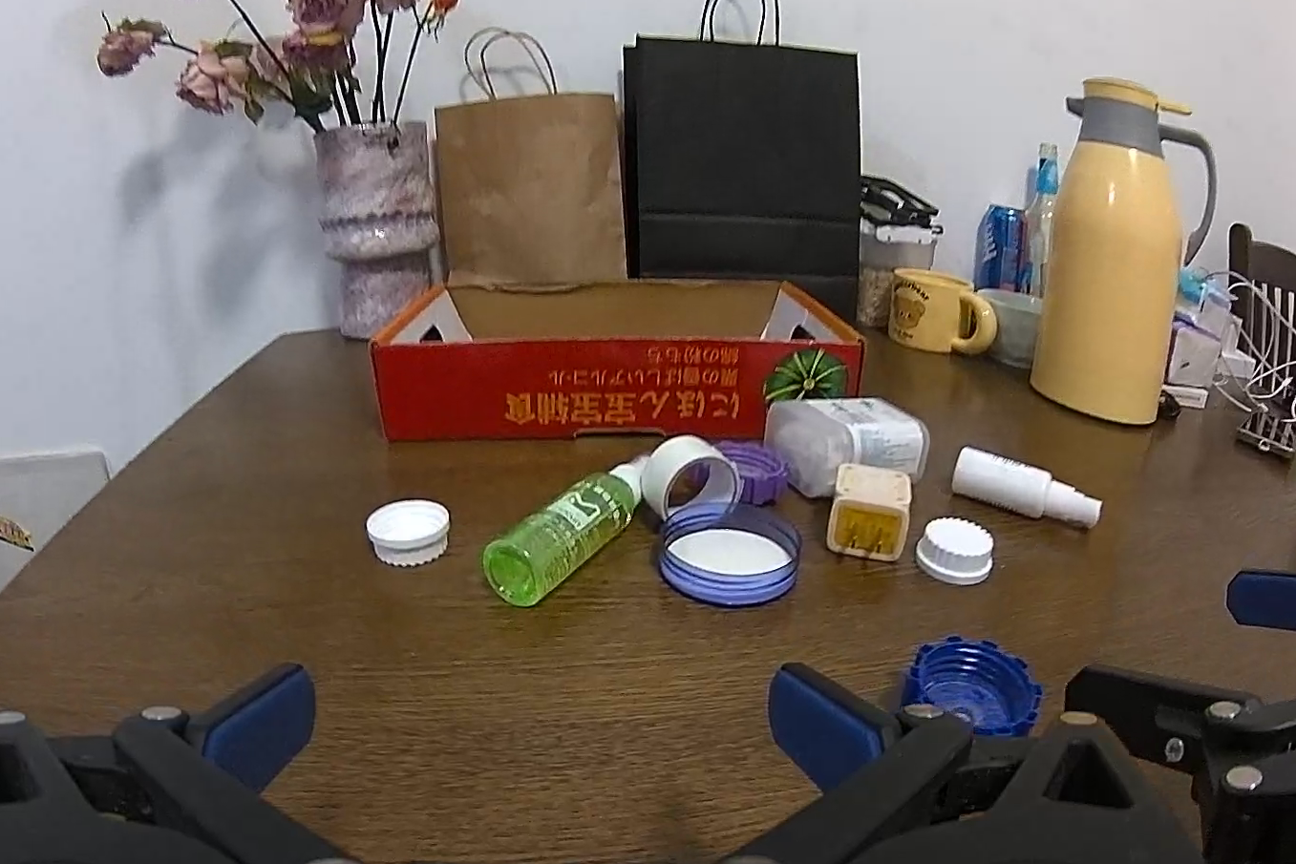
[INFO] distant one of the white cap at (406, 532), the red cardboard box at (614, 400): red cardboard box
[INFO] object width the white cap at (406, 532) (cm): 4.0
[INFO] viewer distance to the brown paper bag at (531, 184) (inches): 29.0
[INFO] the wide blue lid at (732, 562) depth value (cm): 31.1
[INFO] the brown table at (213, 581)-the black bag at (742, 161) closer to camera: brown table
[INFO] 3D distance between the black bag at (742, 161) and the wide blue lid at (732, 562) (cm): 54.8
